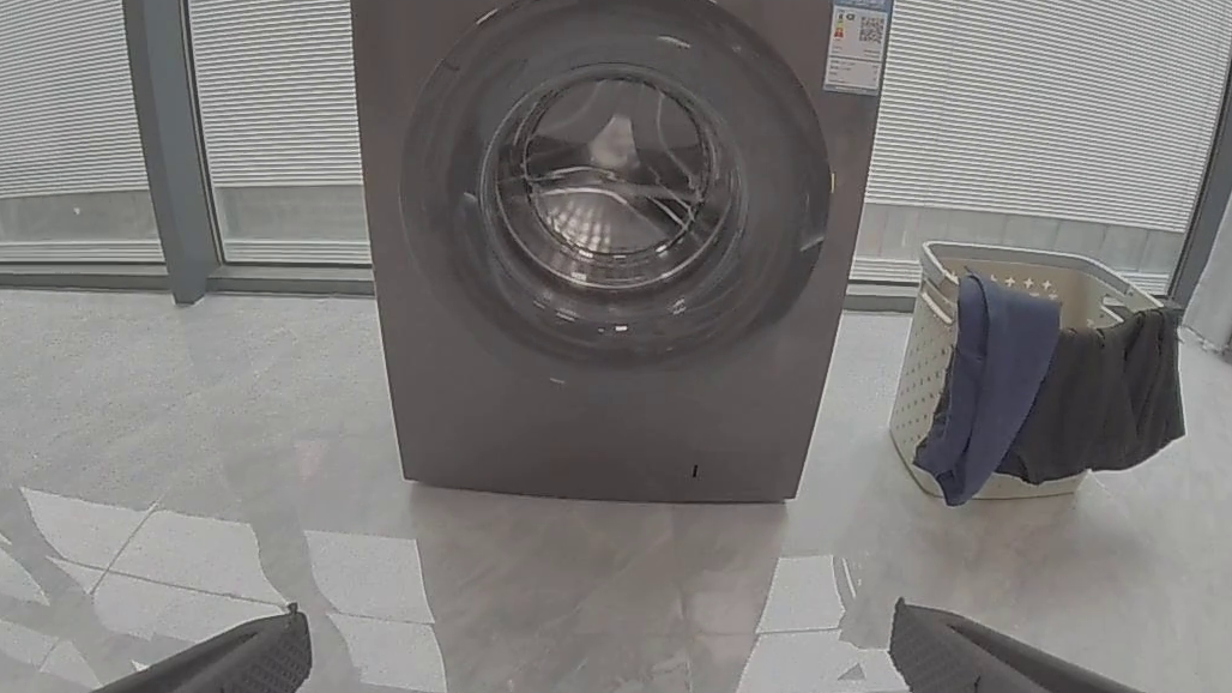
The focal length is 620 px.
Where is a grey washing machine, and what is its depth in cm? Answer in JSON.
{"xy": [616, 61], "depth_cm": 63.4}
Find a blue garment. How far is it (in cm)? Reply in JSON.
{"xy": [1008, 330], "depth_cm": 70.9}
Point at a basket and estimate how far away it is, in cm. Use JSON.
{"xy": [1087, 291], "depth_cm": 92.6}
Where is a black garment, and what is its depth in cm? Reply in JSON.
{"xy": [1104, 407], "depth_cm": 73.3}
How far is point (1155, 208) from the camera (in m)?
1.466
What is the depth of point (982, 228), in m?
1.515
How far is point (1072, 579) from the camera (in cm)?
72.1
